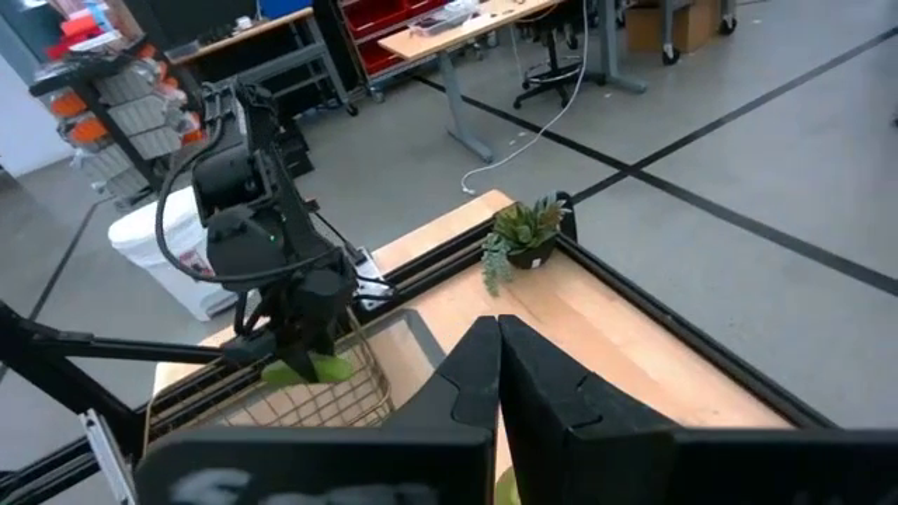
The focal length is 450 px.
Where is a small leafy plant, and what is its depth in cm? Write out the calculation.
Pixel: (525, 226)
Edge pixels: (482, 269), (553, 197)
Size in the image = √((553 - 482)² + (269 - 197)²) = 101 px
Actual size ≈ 16.3 cm
Depth = focal length · actual size / size in the image = 450 · 16.3 / 101 = 72.6 cm
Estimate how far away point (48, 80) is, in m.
1.901
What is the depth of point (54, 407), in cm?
212.5
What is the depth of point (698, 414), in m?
0.493
